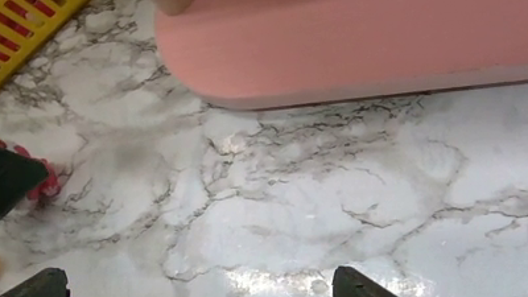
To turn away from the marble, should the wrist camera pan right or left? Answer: left
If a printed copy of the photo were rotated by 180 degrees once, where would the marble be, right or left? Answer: left
